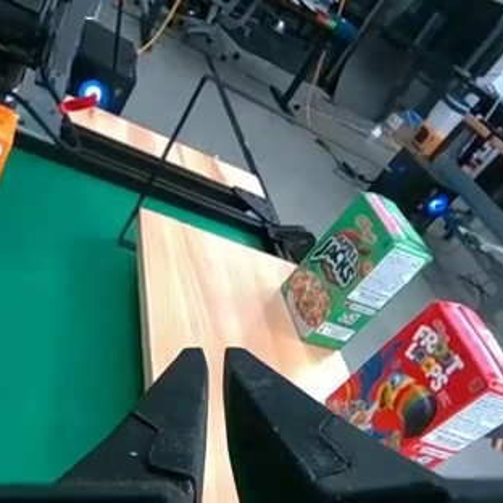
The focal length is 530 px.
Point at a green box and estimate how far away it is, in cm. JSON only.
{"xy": [368, 255], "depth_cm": 41.6}
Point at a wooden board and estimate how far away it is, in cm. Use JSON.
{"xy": [212, 281], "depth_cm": 46.7}
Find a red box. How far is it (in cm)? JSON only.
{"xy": [437, 389], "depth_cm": 33.0}
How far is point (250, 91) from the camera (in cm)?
426.8
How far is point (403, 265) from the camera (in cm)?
41.0
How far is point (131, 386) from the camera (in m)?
0.390
